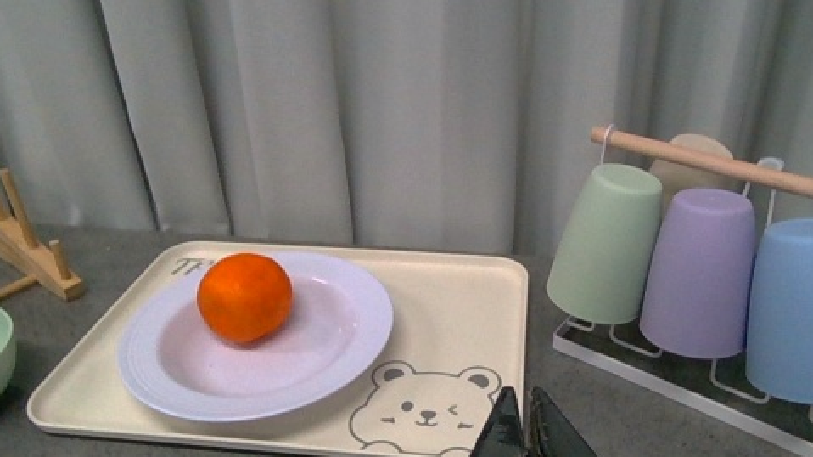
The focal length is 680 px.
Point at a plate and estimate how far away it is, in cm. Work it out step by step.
Pixel: (197, 378)
Edge pixels: (120, 372), (391, 305)
Size in the image = sqrt((391 - 120)**2 + (372 - 305)**2) = 279 px
True size ~ 21.6 cm
Distance = focal length * true size / size in the image = 680 * 21.6 / 279 = 52.6 cm
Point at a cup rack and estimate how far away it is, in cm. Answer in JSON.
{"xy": [812, 430], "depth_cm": 48.1}
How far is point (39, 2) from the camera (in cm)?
63.1
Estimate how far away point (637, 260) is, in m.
0.489
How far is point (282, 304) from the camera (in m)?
0.574
